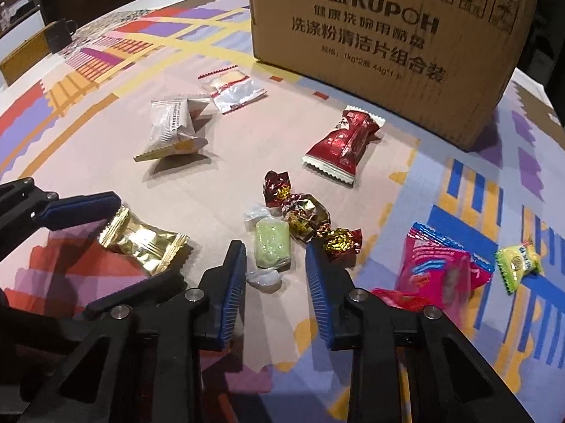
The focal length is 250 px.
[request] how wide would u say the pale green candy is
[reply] 17 mm
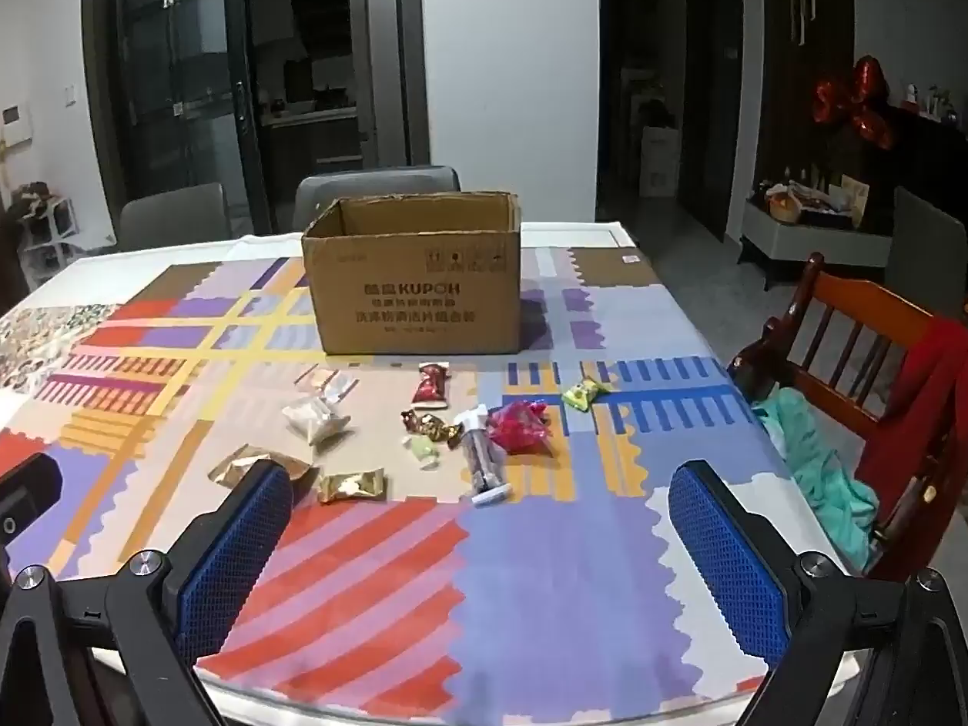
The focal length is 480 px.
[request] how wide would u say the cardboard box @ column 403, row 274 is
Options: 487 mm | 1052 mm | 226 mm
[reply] 226 mm
